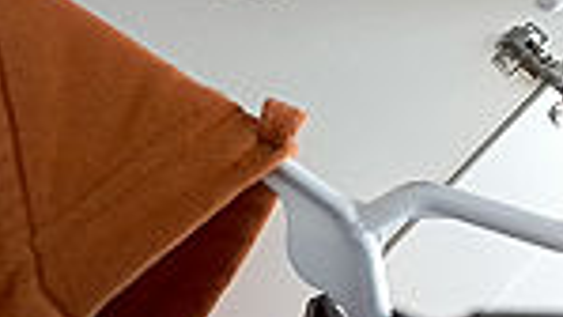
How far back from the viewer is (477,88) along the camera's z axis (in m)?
0.27

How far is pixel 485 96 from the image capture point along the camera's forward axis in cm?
27.1

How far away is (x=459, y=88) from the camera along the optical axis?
27.6 centimetres

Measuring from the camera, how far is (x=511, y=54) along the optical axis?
266mm

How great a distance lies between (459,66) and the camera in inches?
10.97

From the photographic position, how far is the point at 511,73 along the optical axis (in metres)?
0.27
